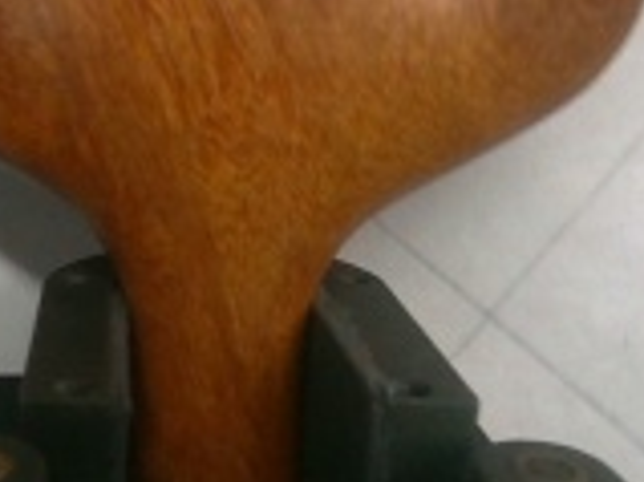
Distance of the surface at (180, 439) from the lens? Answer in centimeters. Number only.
8.0

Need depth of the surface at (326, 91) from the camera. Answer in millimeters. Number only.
79

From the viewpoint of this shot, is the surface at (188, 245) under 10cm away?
yes

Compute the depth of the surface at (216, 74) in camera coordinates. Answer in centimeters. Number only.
7.7

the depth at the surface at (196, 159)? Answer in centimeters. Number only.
7.8

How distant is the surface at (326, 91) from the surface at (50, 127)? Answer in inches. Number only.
1.0

